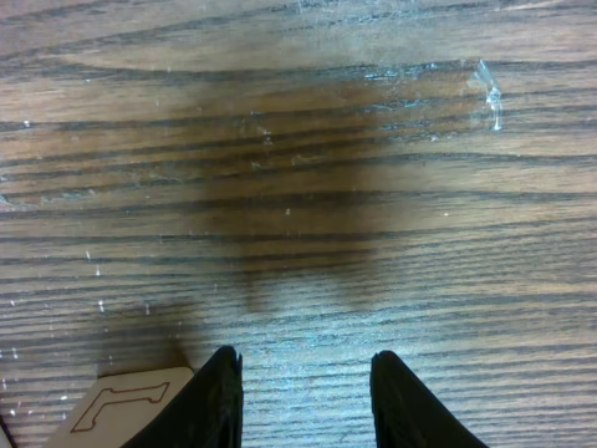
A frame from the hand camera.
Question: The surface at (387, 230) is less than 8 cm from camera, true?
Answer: No

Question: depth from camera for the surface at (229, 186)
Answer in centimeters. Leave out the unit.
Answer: 10

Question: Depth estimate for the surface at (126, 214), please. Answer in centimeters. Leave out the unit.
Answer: 11

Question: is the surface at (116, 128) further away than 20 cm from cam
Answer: No

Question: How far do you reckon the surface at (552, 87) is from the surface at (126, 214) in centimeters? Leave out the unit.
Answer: 11

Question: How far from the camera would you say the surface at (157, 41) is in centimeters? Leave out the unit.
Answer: 10

